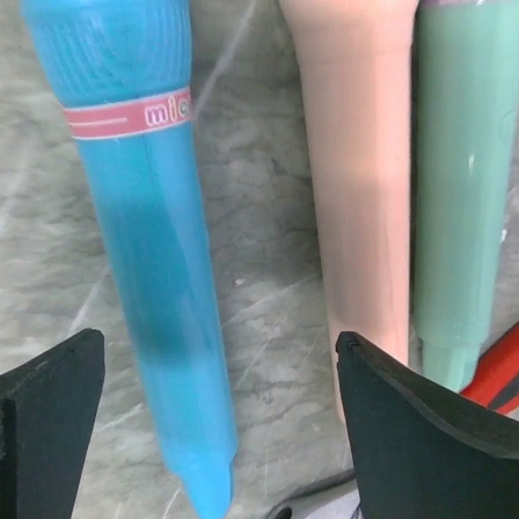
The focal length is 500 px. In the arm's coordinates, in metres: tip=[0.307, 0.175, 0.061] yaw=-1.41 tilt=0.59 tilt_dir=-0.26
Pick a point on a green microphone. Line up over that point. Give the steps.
Green microphone: pixel (472, 31)
Where the gripper would land: (208, 320)
Gap right in the picture ~ 0.088 m
Gap up in the picture ~ 0.088 m
Picture right, in the arm's axes = (cos(yaw), sin(yaw)) = (cos(-1.41), sin(-1.41)) = (0.160, -0.987)
Picture up, in the arm's axes = (-sin(yaw), cos(yaw)) = (0.987, 0.160)
Move = gap right * picture right + gap up * picture up = 0.088 * (0.160, -0.987) + 0.088 * (0.987, 0.160) = (0.101, -0.073) m
Target = tip + move = (0.307, 0.175) + (0.101, -0.073) = (0.408, 0.102) m
Distance to move = sqrt(0.101**2 + (-0.073)**2) = 0.125 m
Lined up to begin with (within 0.02 m)? 0.125 >= 0.02, so no
